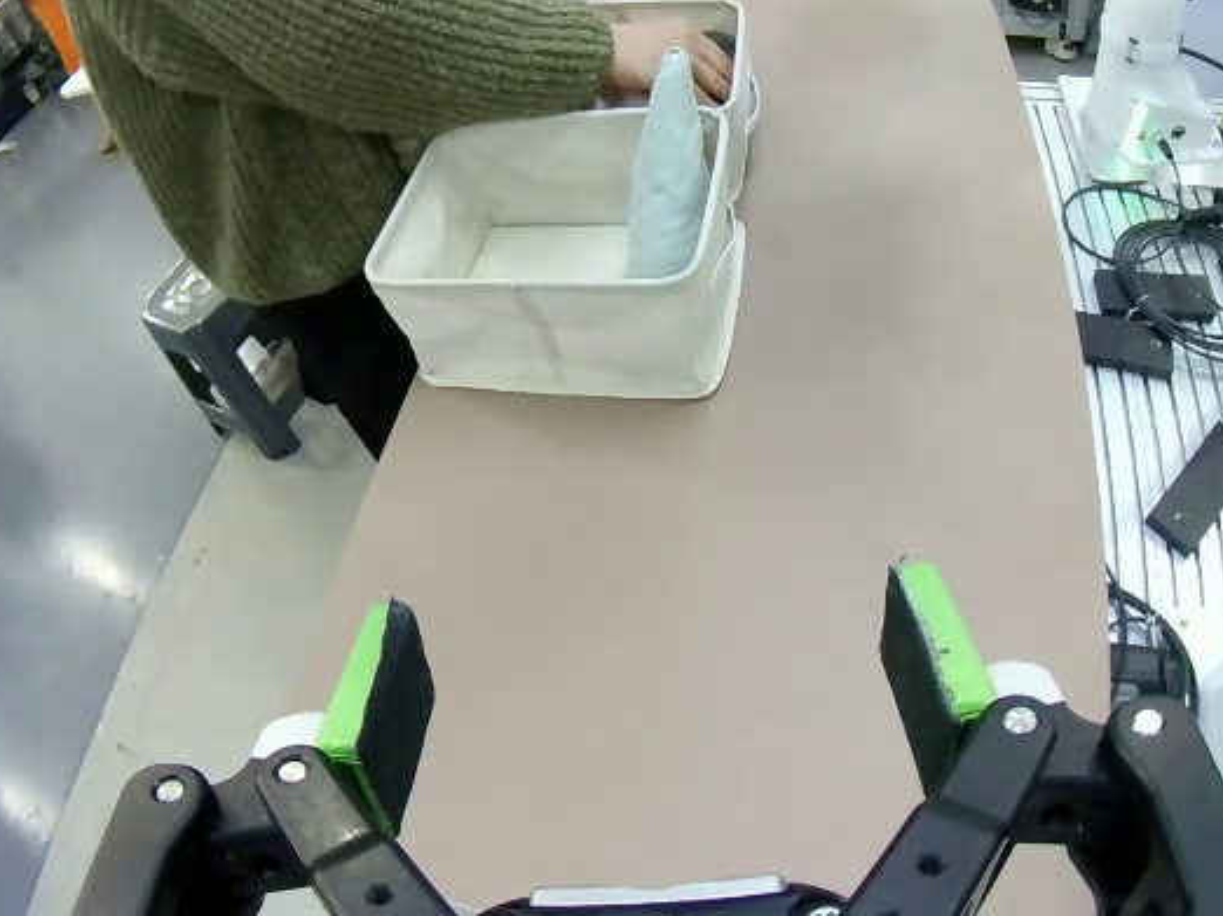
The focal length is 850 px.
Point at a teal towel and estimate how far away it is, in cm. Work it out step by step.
Location: (668, 183)
Edges: (637, 162), (707, 167)
Apparent span = √((707 − 637)² + (167 − 162)²) = 70 px
Actual span ≈ 5.8 cm
Depth = focal length × actual span / apparent span = 850 × 5.8 / 70 = 70.4 cm
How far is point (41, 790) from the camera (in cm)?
150.6
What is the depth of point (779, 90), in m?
0.94
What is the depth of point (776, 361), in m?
0.70
